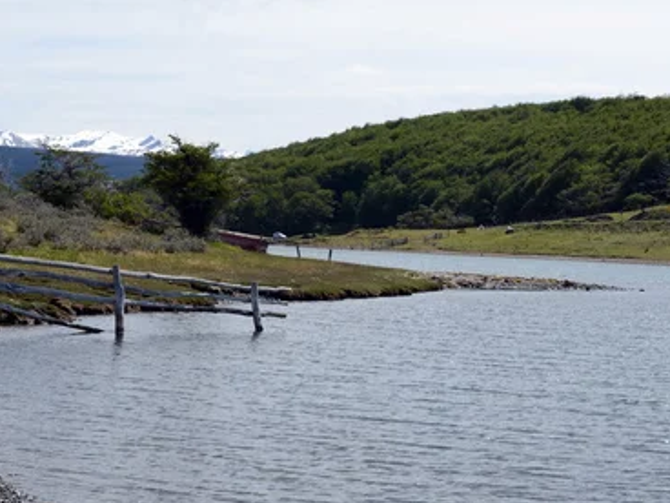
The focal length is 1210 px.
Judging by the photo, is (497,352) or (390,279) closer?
(497,352)

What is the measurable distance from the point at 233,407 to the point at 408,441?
471cm

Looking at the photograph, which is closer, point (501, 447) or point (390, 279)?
point (501, 447)

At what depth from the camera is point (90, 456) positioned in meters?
20.1

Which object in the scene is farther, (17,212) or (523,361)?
(17,212)

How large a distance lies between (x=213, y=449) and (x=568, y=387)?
11.8 metres

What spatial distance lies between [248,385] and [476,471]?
9.76 metres

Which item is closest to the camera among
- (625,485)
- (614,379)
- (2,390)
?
(625,485)

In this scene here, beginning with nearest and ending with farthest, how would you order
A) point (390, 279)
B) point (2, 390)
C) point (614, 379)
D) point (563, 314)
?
point (2, 390), point (614, 379), point (563, 314), point (390, 279)

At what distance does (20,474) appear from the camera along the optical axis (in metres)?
18.7

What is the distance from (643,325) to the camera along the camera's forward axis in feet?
160

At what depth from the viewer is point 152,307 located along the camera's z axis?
4230cm

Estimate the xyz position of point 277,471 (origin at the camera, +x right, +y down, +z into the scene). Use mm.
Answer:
(-934, 3567, 19765)

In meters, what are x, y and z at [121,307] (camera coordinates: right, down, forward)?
(-6.67, 1.73, 37.70)

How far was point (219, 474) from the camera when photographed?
19366mm

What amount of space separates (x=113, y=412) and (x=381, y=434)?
5.44 metres

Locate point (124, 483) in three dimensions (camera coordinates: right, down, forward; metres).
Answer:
(-3.19, 3.52, 18.43)

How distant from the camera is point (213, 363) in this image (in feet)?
107

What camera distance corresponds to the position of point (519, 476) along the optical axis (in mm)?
19914

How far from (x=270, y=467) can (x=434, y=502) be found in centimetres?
316

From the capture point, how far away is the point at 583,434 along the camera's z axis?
77.6ft

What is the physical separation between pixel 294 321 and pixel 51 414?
2219 cm

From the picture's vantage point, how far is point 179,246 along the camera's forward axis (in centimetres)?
6323
